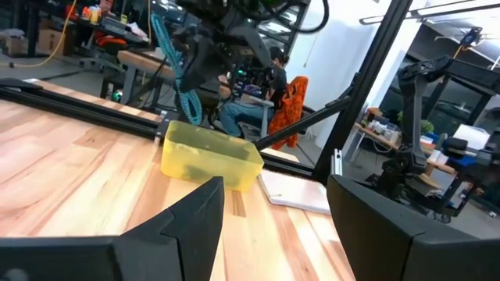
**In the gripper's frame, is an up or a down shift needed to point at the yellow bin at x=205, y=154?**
down

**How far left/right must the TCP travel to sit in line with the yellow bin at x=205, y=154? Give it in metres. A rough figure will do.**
left 0.09 m

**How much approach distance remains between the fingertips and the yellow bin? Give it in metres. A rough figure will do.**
0.31 m

